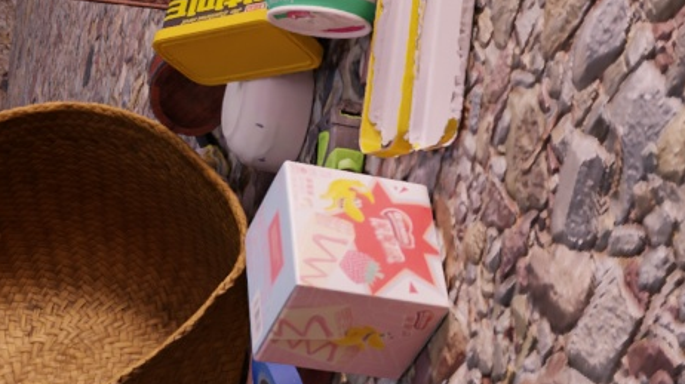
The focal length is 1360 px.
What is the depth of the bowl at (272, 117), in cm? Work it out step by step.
Edge pixels: (272, 77), (272, 174)
True span ≈ 7.9 cm
Span in pixels = 174 - 77 = 97 px
Distance = focal length × true span / span in pixels = 1360 × 7.9 / 97 = 110.8 cm
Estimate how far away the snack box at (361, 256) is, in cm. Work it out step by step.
Edge pixels: (347, 172), (347, 373)
True span ≈ 11.9 cm
Span in pixels = 373 - 172 = 201 px
Distance = focal length × true span / span in pixels = 1360 × 11.9 / 201 = 80.5 cm
